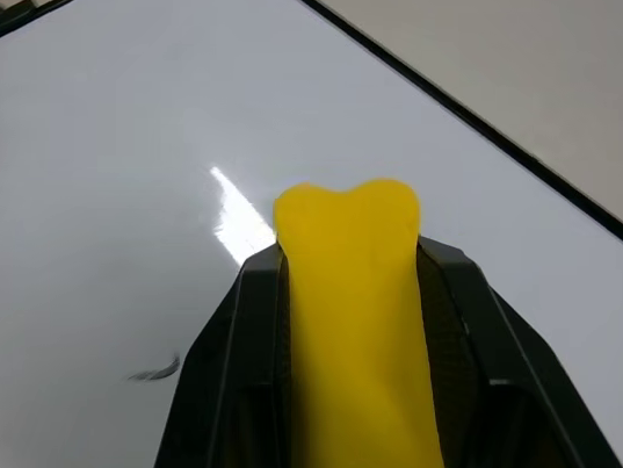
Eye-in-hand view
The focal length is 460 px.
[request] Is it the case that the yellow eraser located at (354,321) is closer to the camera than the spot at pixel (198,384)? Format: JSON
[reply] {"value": false}
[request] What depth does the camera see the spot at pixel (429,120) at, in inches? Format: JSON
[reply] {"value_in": 5.2}
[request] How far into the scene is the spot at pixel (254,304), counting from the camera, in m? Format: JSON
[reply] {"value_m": 0.073}
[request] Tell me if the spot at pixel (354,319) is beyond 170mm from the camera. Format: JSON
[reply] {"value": false}
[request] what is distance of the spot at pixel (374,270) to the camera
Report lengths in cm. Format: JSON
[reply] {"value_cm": 9.3}
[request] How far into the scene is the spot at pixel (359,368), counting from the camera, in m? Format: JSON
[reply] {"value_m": 0.086}
